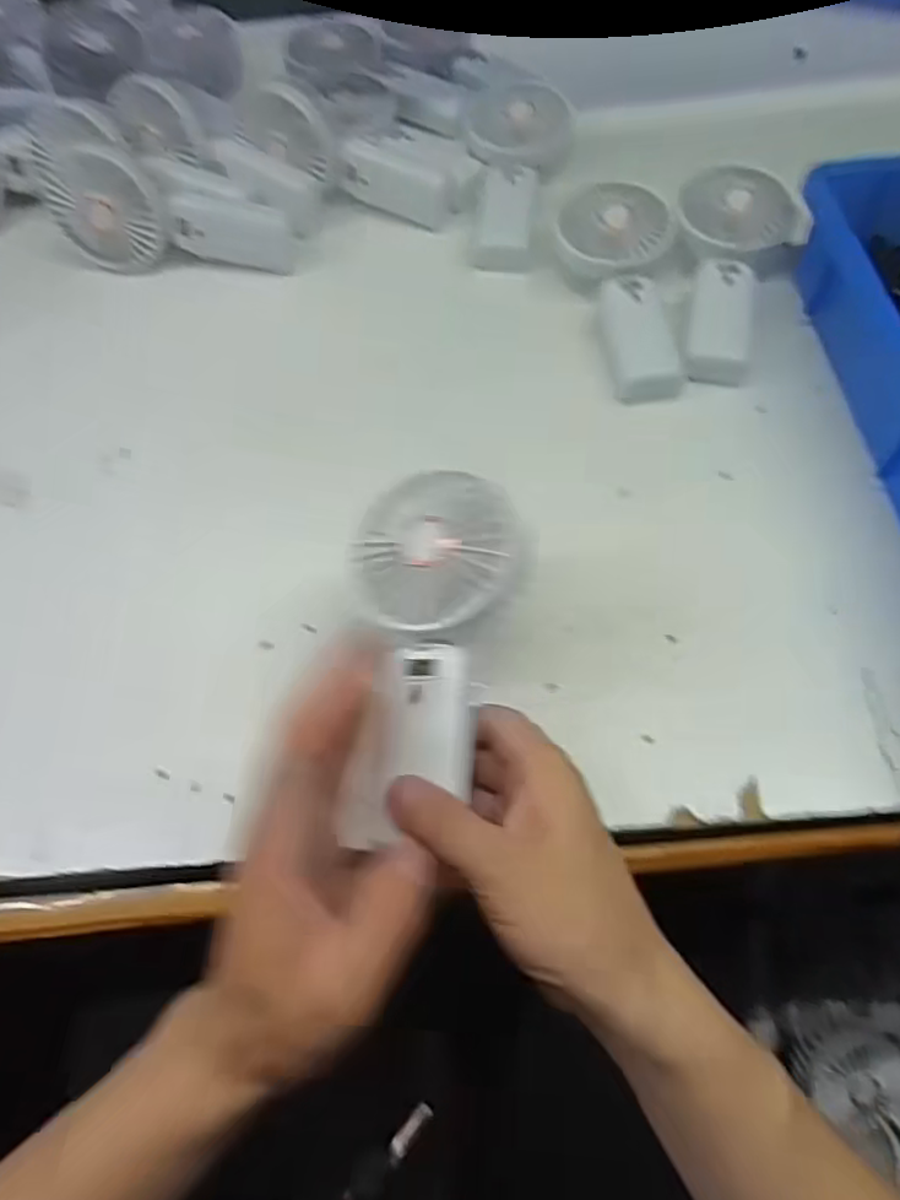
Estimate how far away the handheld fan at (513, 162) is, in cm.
62.8
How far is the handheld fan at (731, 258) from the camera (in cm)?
54.6
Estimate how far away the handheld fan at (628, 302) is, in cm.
54.9
